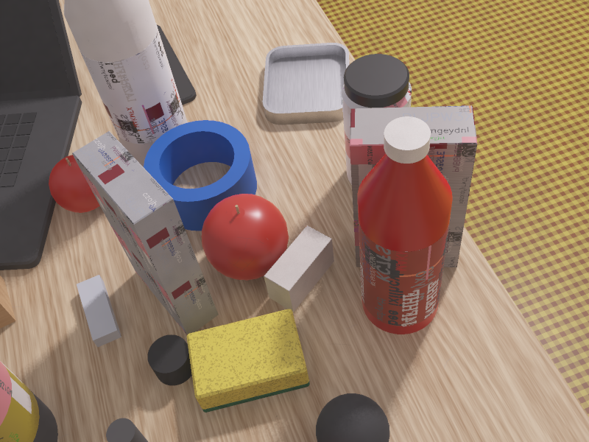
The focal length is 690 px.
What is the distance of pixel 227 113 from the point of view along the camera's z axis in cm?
78.8

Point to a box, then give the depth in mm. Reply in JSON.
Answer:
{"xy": [148, 230], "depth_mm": 498}

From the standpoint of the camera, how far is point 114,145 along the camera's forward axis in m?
0.53

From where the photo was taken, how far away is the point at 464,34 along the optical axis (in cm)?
176.8

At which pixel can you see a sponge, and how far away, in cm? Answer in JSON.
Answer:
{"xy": [247, 360], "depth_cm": 56.7}

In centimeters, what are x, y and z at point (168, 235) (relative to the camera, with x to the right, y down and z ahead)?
(-9.4, 1.1, 51.6)

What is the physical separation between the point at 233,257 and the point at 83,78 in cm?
38.5

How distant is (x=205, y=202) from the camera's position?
0.66m

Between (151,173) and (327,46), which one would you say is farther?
(327,46)

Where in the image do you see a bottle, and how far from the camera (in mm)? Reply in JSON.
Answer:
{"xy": [403, 230], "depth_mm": 480}

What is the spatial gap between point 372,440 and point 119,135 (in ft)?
1.35

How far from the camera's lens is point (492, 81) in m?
1.66

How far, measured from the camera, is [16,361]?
62.6 cm

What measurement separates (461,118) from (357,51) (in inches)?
51.40

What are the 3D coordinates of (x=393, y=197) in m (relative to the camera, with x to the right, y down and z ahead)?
(0.068, -0.016, 0.471)

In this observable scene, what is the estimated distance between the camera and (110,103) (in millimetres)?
678

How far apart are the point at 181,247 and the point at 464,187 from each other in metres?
0.23

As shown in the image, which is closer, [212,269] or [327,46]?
[212,269]

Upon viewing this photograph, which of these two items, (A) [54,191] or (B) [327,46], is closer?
(A) [54,191]

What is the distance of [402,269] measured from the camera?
0.52 meters
